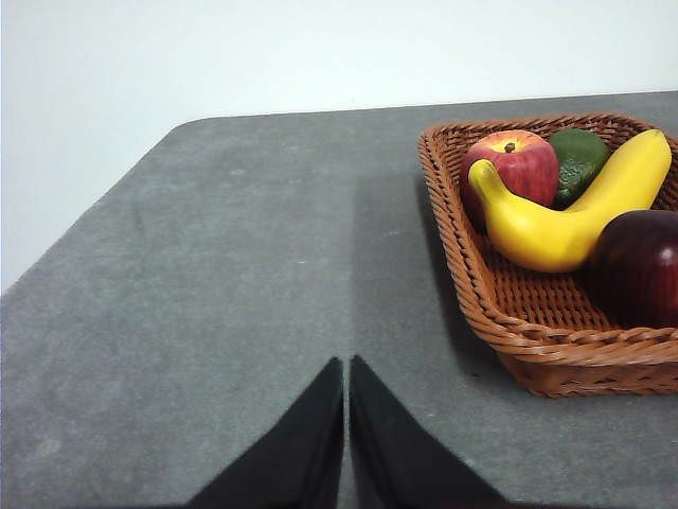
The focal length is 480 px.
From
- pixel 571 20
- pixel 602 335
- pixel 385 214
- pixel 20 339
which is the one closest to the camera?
pixel 602 335

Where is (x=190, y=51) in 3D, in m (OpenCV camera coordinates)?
(-0.214, -0.278, 0.660)

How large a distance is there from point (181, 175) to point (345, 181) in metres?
0.188

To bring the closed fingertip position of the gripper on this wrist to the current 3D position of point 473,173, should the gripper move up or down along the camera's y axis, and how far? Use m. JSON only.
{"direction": "up", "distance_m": 0.078}

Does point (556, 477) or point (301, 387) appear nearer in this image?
point (556, 477)

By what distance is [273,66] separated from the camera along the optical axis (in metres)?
0.669

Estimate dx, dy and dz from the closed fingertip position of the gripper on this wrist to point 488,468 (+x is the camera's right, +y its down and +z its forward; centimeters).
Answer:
(6.4, 6.8, 9.9)

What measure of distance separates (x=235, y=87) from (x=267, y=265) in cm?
40.8

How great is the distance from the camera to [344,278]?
353 millimetres

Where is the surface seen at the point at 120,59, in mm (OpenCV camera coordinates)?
(-313, -269, 667)

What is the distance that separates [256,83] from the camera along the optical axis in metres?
0.681

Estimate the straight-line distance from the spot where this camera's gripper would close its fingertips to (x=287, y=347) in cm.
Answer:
17.9

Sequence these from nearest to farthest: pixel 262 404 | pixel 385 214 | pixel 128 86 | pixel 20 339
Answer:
pixel 262 404
pixel 20 339
pixel 385 214
pixel 128 86

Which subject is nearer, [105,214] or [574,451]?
[574,451]

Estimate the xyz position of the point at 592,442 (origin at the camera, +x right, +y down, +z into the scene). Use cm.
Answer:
(11.7, 8.9, 23.0)

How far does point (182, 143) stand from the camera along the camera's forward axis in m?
0.641

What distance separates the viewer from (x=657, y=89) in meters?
0.693

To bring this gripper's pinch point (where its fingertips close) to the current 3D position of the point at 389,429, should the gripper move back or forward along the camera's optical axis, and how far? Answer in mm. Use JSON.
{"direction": "back", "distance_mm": 38}

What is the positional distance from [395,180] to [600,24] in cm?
40.2

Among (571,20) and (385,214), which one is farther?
(571,20)

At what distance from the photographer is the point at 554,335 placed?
0.665 feet

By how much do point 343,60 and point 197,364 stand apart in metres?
0.511

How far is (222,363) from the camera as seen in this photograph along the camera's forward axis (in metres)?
0.288

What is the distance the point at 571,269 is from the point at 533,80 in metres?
0.474

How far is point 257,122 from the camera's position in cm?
69.1

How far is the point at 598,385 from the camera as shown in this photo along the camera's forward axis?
239 millimetres

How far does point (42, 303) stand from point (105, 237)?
0.303 feet
